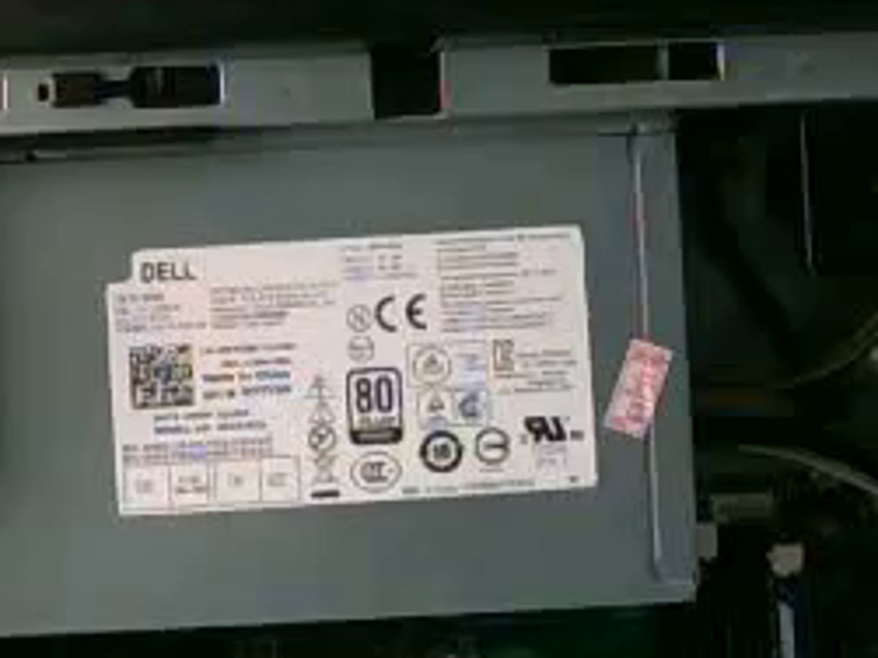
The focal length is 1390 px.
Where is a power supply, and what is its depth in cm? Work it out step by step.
Location: (323, 369)
Opposite edges: (238, 138), (263, 620)
Span in the image = √((263 - 238)² + (620 - 138)²) = 483 px
Real span ≈ 7.7 cm
Distance from the camera = focal length · real span / span in the image = 1390 · 7.7 / 483 = 22.2 cm
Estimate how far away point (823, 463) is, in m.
0.356
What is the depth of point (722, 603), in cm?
35.6
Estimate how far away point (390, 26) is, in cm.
21.2
